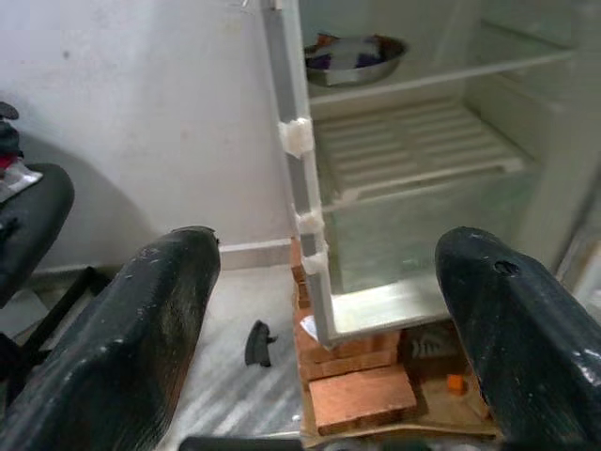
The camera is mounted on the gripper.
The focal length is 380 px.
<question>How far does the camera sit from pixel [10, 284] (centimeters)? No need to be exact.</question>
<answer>Its depth is about 63 centimeters.</answer>
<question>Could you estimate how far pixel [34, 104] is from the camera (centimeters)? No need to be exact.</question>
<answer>Its depth is about 84 centimeters.</answer>
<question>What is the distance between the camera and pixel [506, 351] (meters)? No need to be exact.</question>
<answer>The depth is 0.07 meters.</answer>
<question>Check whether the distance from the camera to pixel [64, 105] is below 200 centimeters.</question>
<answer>yep</answer>
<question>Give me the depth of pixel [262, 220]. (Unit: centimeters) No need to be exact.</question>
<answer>It's about 106 centimeters away.</answer>
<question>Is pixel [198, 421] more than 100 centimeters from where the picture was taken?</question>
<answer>nope</answer>
